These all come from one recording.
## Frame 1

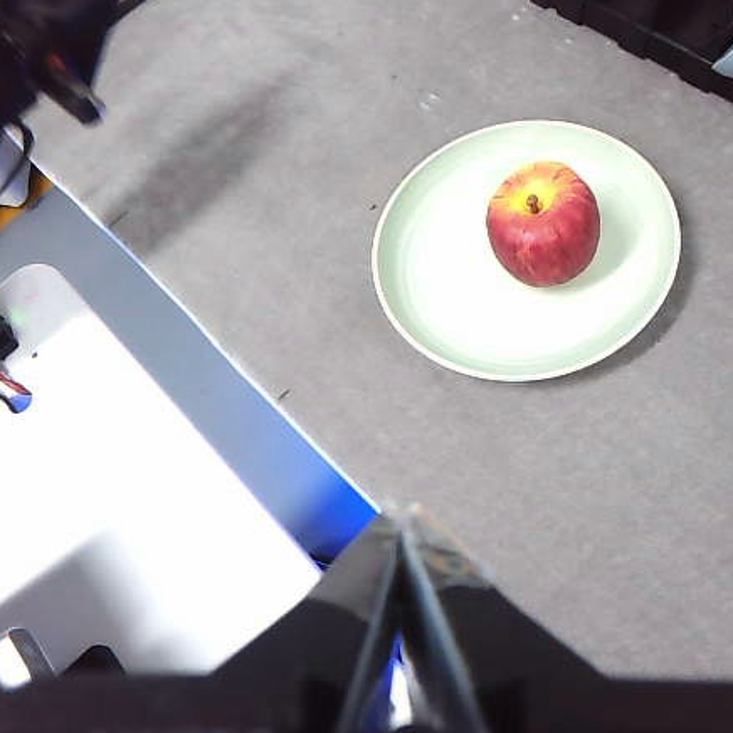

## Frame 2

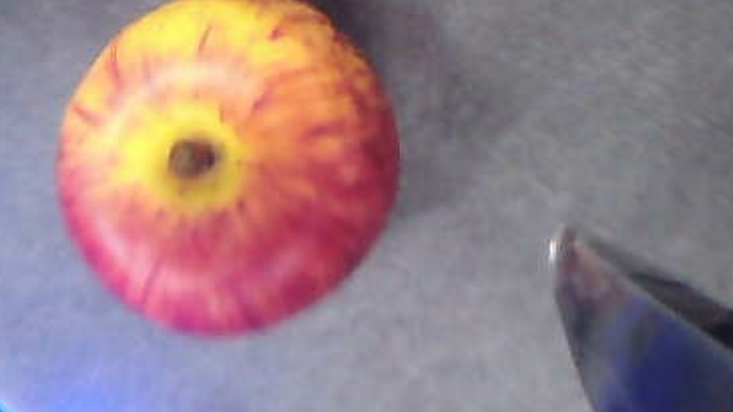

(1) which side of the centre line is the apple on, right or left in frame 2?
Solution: left
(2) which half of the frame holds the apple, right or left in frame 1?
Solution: right
